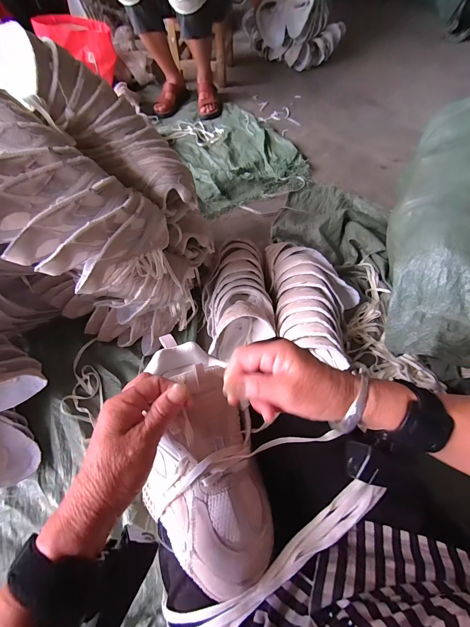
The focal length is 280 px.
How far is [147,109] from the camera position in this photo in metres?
1.423

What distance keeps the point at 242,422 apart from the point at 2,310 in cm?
75.0

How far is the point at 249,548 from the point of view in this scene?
26.4 cm

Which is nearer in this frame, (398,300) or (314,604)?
(314,604)

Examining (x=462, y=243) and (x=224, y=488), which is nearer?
(x=224, y=488)

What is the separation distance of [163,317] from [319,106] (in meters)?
1.411

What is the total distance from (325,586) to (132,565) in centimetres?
17.6

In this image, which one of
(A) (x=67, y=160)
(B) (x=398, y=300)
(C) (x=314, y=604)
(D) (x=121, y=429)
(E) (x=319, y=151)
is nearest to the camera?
(D) (x=121, y=429)

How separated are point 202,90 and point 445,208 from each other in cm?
129.7

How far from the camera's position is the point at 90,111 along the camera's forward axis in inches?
20.33

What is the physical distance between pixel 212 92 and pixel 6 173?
52.63 inches

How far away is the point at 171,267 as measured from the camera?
2.111 ft

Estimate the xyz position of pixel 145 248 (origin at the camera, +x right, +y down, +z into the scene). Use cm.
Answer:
(-17.5, -12.7, 54.6)

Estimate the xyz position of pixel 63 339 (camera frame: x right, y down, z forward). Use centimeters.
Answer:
(-48.9, 7.4, 79.7)

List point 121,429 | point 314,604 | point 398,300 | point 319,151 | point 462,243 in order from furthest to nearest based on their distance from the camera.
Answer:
point 319,151 > point 398,300 > point 462,243 > point 314,604 > point 121,429

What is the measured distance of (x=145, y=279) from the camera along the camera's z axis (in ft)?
2.045

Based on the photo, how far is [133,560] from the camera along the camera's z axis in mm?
219

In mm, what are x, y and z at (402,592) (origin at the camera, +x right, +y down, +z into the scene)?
(149, 248, 248)

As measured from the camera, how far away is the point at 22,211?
1.411ft

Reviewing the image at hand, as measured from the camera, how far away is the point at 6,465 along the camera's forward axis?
2.071ft

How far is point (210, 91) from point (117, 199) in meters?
1.253

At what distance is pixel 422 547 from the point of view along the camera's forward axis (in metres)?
0.286

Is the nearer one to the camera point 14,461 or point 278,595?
point 278,595
